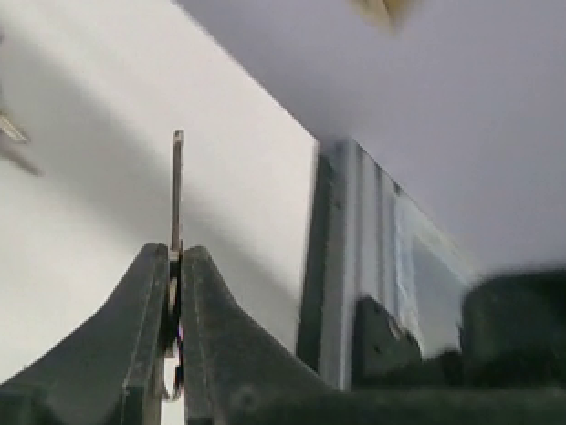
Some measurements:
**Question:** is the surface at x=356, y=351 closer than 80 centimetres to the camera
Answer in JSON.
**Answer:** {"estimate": true}

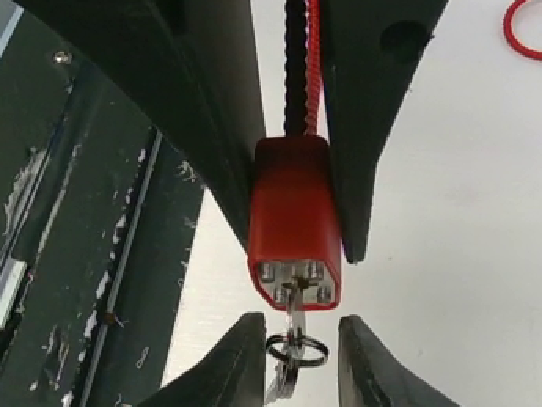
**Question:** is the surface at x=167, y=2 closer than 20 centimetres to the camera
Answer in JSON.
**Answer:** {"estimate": true}

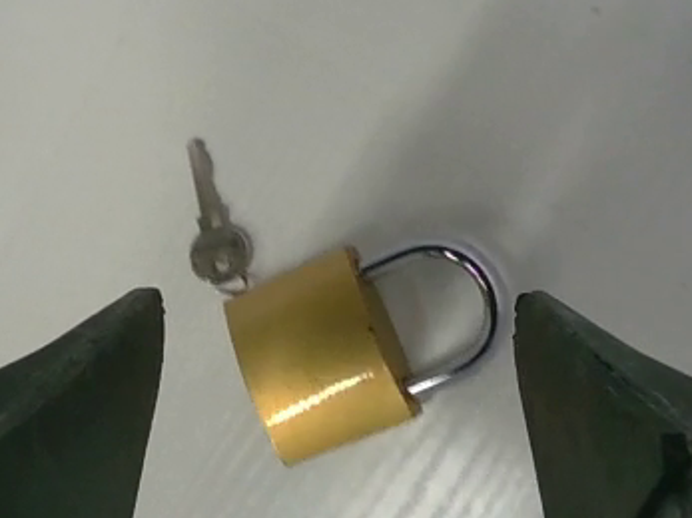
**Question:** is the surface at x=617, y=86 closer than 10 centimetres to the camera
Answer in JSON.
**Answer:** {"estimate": false}

